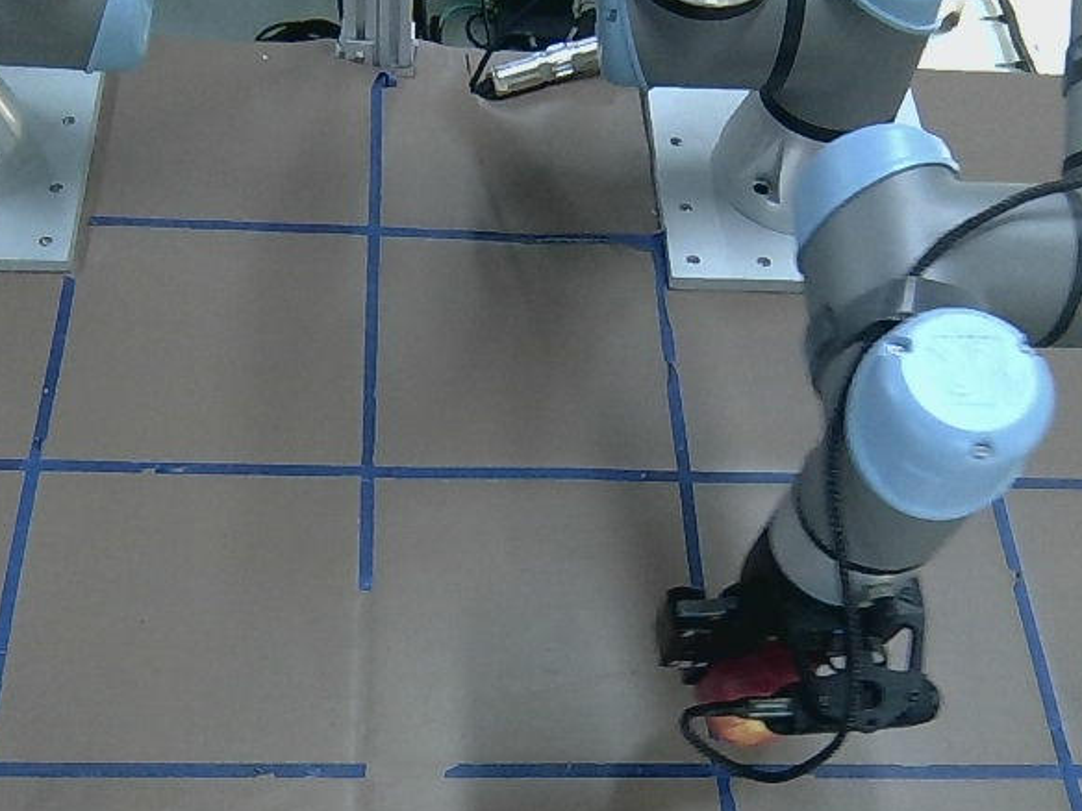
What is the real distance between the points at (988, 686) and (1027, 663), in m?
0.035
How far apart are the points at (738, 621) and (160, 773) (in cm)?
38.6
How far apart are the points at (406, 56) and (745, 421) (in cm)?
48.4
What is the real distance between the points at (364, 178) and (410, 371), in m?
0.212
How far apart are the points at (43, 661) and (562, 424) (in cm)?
42.1
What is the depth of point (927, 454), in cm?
51.4
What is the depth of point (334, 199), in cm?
110.3
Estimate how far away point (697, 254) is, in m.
1.081
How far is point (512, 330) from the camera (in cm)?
104.3
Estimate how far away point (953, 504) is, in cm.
53.6
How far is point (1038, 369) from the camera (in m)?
0.522
